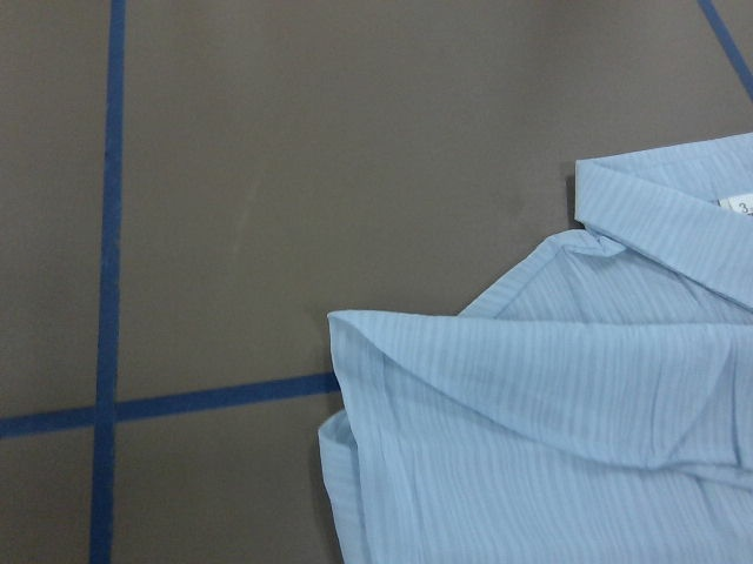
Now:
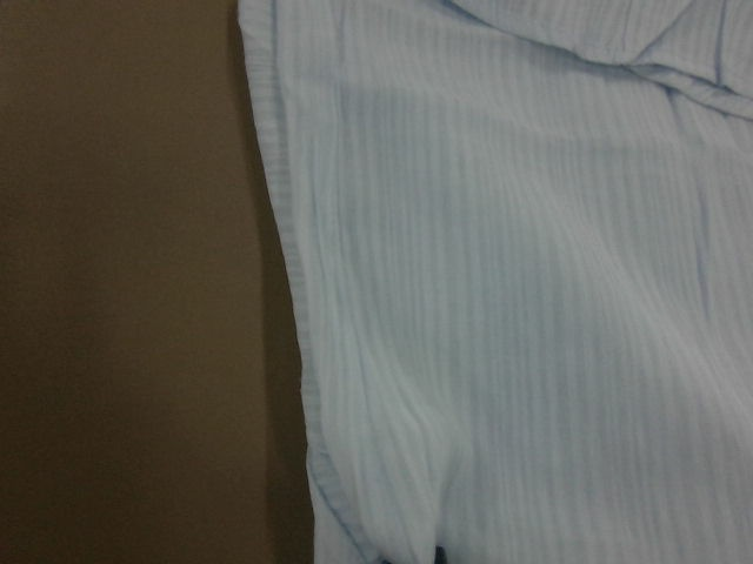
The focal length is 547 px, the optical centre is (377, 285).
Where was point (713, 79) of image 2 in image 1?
[734, 461]
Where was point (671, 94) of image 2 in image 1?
[700, 482]
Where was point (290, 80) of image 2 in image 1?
[374, 528]
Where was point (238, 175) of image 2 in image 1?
out of view
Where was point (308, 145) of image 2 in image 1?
out of view
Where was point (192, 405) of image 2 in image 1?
out of view
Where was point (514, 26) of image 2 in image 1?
[555, 437]
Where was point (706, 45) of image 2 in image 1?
[722, 428]
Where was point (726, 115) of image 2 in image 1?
[751, 497]
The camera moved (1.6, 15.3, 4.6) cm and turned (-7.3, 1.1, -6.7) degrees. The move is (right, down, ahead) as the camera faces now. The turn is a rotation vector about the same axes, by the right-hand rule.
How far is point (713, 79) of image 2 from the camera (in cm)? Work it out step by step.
Match in image 1: (734, 461)
Lens distortion: small
Without the rotation = (734, 461) rotated by (7.3, -1.1, 6.7) degrees = (689, 423)
Shift in y = 423 - 79 = 344 px
Pixels from centre = 423 - 285 = 138 px
Depth = (focal length * move down - pixels from centre * move ahead) / shift = (547 * 15.3 - 138 * 4.6) / 344 = (8369.1 - 634.8) / 344 = 7734.3 / 344 = 22.5 cm
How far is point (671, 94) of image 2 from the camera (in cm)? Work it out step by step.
Match in image 1: (700, 482)
Lens distortion: small
Without the rotation = (700, 482) rotated by (7.3, -1.1, 6.7) degrees = (654, 438)
Shift in y = 438 - 94 = 344 px
Pixels from centre = 438 - 285 = 153 px
Depth = (focal length * move down - pixels from centre * move ahead) / shift = (547 * 15.3 - 153 * 4.6) / 344 = (8369.1 - 703.8) / 344 = 7665.3 / 344 = 22.3 cm
